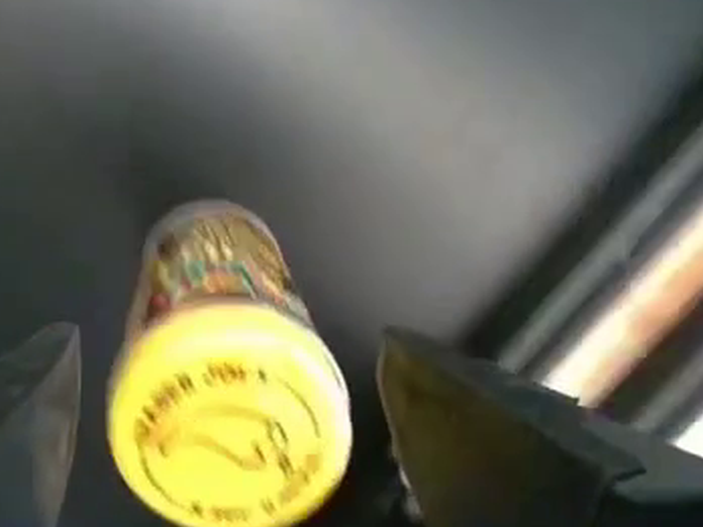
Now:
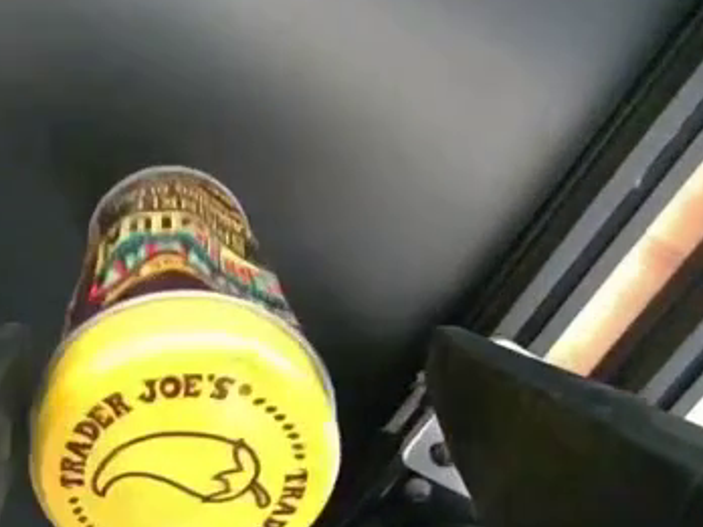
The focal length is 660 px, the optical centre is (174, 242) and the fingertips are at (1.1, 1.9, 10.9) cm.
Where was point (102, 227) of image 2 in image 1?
[163, 246]
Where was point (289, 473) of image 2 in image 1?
[309, 453]
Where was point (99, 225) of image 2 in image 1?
[161, 244]
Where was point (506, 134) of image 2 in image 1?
[509, 191]
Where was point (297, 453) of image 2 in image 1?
[316, 437]
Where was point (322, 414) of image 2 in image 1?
[336, 408]
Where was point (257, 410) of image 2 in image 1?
[288, 398]
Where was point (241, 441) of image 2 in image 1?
[275, 422]
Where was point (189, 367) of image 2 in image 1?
[238, 360]
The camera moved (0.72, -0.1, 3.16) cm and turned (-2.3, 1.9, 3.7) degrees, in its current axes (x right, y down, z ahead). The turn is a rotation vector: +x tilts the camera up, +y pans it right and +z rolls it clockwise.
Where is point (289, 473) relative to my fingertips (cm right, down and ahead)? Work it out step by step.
Match in image 1: (309, 453)
Lens distortion: small
Without the rotation = (309, 453) rotated by (2.3, -1.9, -3.7) degrees = (297, 415)
Parallax in y = 415 - 473 = -58 px
Pixels from centre = 415 - 242 = 173 px
Depth = (focal length · move down - pixels from centre · move ahead) / parallax = (660 · (-0.1) - 173 · 3.16) / (-58) = (-66 - 546.68) / (-58) = -612.68 / (-58) = 10.6 cm
Right of the camera = (x - centre x) · depth / focal length = (289 - 174) · 10.6 / 660 = 1.8 cm
Down from the camera = (y - centre y) · depth / focal length = (473 - 242) · 10.6 / 660 = 3.7 cm
Offset = (right, down, depth) - fingertips = (1.8, 3.7, 10.6) - (1.1, 1.9, 10.9) = (0.7, 1.8, -0.3) cm
Between the fingers? maybe
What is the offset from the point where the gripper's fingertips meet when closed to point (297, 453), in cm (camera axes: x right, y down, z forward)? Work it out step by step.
Match in image 1: (316, 437)
Lens distortion: small
Without the rotation = (316, 437) rotated by (2.3, -1.9, -3.7) degrees = (303, 399)
Parallax in y = 399 - 453 = -54 px
Pixels from centre = 399 - 242 = 157 px
Depth = (focal length · move down - pixels from centre · move ahead) / parallax = (660 · (-0.1) - 157 · 3.16) / (-54) = (-66 - 496.12) / (-54) = -562.12 / (-54) = 10.4 cm
Right of the camera = (x - centre x) · depth / focal length = (297 - 174) · 10.4 / 660 = 1.9 cm
Down from the camera = (y - centre y) · depth / focal length = (453 - 242) · 10.4 / 660 = 3.3 cm
Offset = (right, down, depth) - fingertips = (1.9, 3.3, 10.4) - (1.1, 1.9, 10.9) = (0.8, 1.4, -0.5) cm
Between the fingers? maybe
